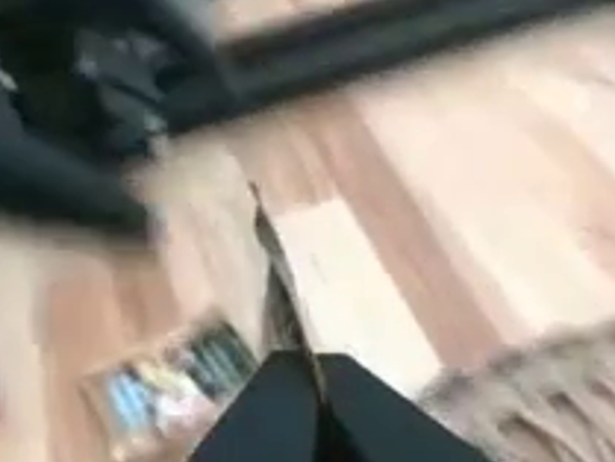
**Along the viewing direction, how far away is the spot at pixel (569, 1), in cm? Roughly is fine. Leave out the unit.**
62

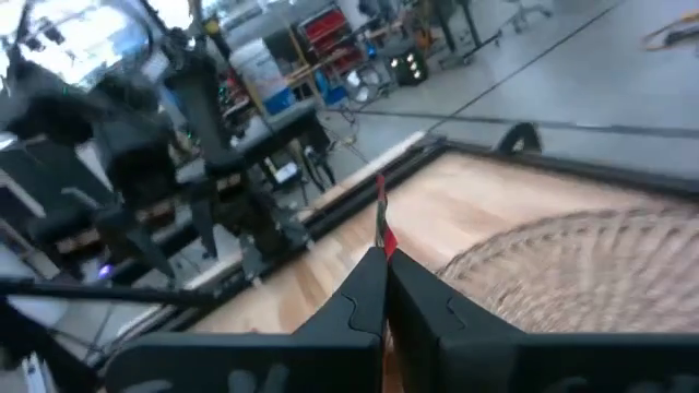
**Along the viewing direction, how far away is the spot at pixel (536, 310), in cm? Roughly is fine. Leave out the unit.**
30

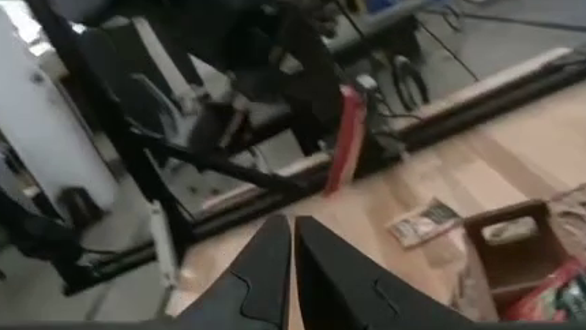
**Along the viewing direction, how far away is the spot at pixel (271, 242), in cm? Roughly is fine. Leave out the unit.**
9

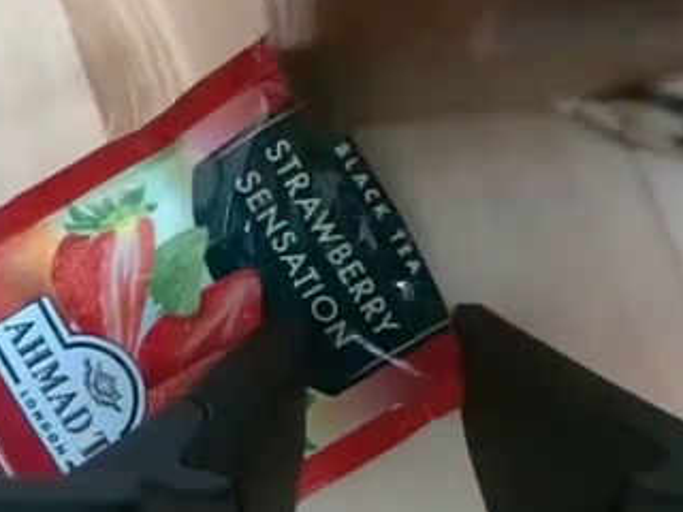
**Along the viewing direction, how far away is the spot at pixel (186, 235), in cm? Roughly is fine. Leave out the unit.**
9

